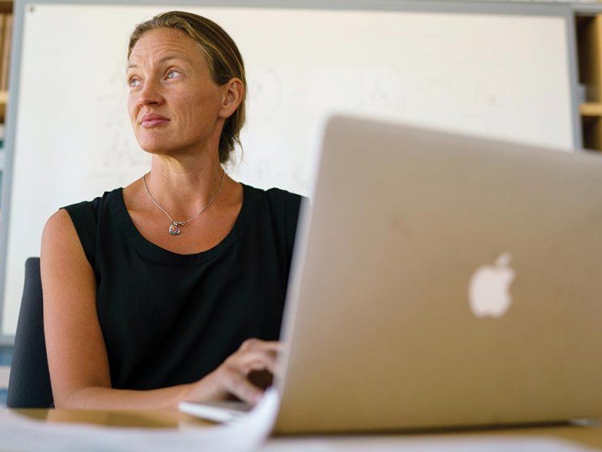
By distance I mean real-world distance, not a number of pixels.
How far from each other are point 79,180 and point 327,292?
6.54 feet

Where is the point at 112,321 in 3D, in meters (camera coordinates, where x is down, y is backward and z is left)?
(0.16, -1.19, 0.32)

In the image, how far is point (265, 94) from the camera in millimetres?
2405

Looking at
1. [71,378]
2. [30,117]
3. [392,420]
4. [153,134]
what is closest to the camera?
[392,420]

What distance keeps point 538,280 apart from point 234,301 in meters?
0.74

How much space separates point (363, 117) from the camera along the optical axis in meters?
0.51

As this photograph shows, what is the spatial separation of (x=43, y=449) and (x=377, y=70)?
216 cm

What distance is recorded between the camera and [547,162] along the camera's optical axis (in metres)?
0.60

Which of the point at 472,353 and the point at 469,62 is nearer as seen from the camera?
the point at 472,353

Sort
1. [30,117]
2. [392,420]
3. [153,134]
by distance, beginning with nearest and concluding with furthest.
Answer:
1. [392,420]
2. [153,134]
3. [30,117]

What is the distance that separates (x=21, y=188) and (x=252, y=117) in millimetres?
798

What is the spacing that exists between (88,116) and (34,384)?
1.47 m

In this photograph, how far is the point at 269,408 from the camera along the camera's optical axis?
1.71 feet

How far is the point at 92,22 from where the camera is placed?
2.42 metres

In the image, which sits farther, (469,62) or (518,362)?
(469,62)

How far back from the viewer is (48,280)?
3.69ft

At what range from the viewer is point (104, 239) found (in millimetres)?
1258

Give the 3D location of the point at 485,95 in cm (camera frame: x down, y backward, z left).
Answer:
(-46, -246, -65)

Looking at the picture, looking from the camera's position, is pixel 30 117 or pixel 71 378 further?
pixel 30 117

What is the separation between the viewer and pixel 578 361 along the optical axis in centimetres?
67

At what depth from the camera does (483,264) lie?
1.89 feet

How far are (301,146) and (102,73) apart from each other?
28.8 inches

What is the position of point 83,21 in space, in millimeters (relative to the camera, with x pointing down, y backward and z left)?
(-705, -2422, 751)
